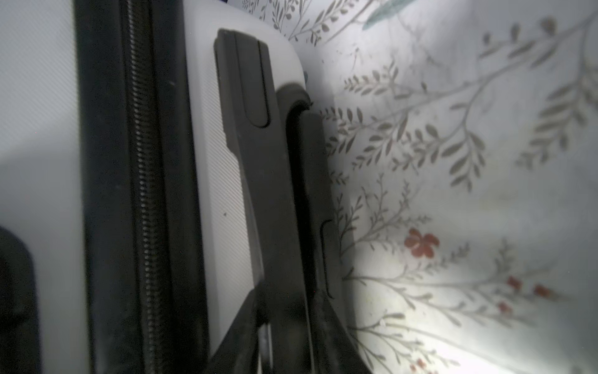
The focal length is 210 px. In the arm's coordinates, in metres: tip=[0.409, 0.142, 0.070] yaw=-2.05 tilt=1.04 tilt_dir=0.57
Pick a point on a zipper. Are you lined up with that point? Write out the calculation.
Zipper: at (152, 257)
Where the gripper would land if lowered straight down: (334, 281)
Offset right in the picture ≈ -0.012 m
Offset up in the picture ≈ 0.026 m
Picture right, in the arm's axes = (cos(yaw), sin(yaw)) = (cos(-2.05), sin(-2.05)) = (-0.461, -0.887)
Picture up, in the arm's axes = (-sin(yaw), cos(yaw)) = (0.887, -0.461)
Move = offset right · picture right + offset up · picture up = -0.012 · (-0.461, -0.887) + 0.026 · (0.887, -0.461) = (0.029, -0.001) m
Target = tip + move = (0.409, 0.142) + (0.029, -0.001) = (0.438, 0.141) m
Length of the move = √(0.029² + (-0.001)²) = 0.029 m
Lined up (within 0.02 m)? 0.029 ≥ 0.02, so no
